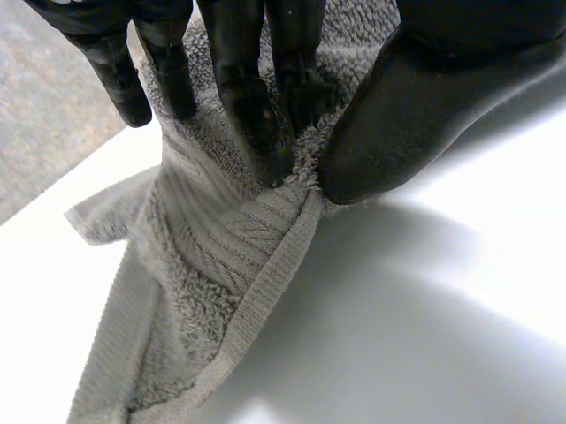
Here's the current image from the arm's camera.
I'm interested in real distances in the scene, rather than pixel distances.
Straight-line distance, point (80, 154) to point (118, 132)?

67 mm

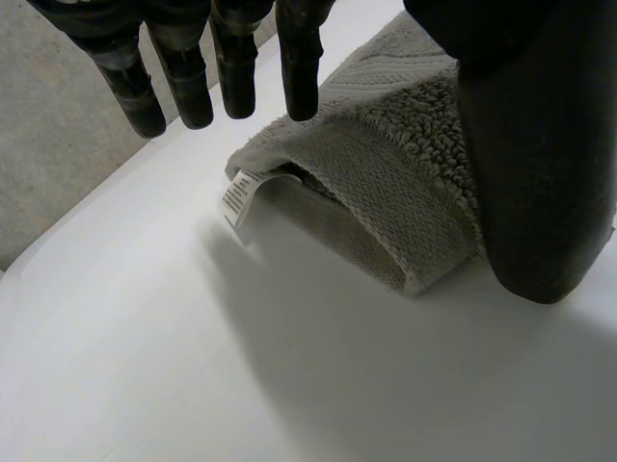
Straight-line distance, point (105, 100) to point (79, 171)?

115 mm

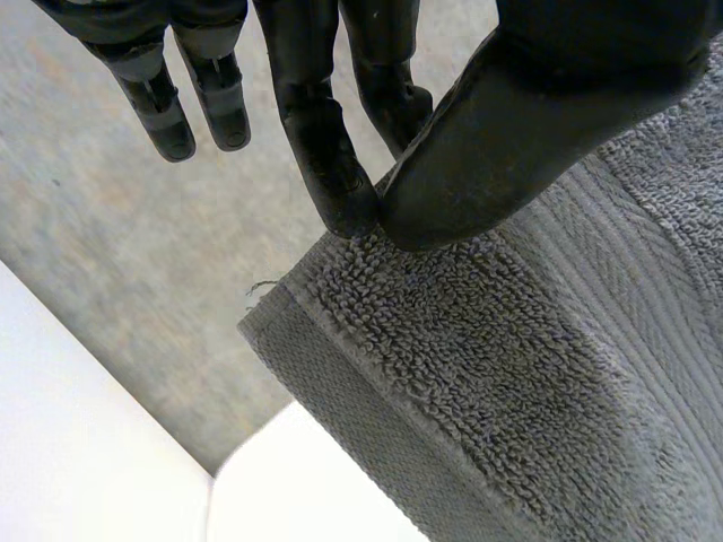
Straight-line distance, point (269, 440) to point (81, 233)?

403 mm

